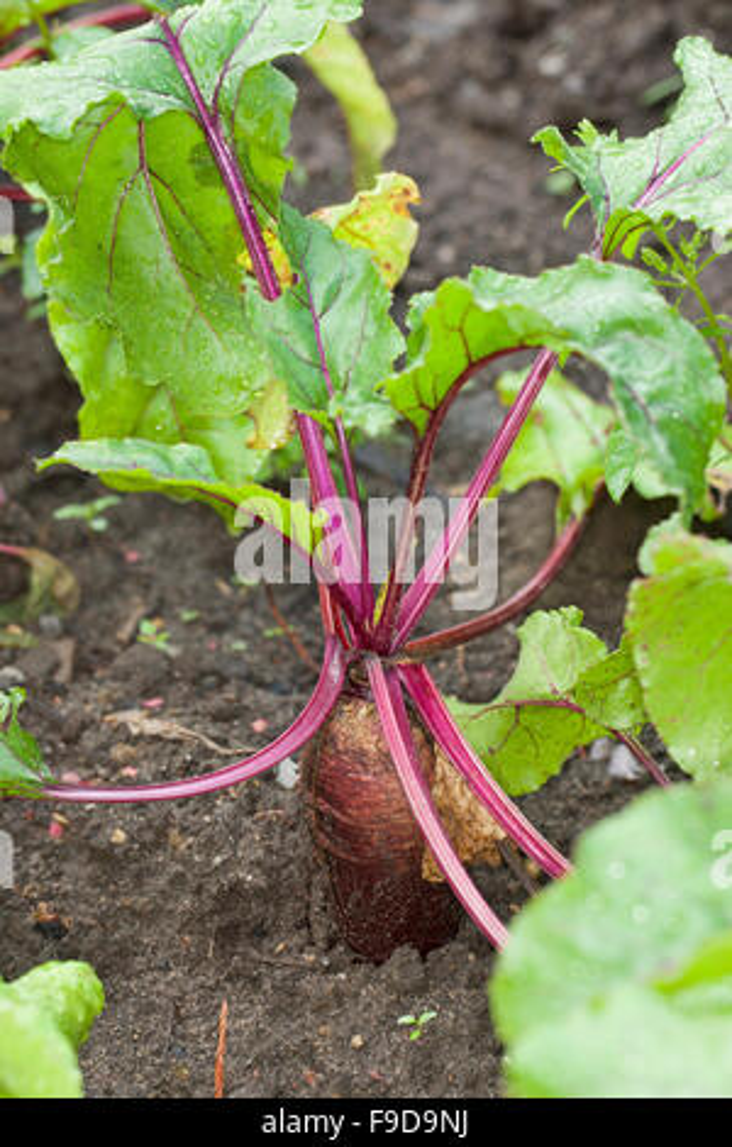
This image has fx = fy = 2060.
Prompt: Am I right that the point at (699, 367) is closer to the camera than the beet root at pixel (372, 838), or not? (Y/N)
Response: Y

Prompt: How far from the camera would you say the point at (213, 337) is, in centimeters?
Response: 72.2 centimeters

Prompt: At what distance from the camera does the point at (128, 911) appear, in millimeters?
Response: 727 millimeters

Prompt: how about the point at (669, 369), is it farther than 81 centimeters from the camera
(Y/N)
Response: N

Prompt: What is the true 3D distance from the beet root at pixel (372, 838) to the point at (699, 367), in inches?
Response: 8.2 inches

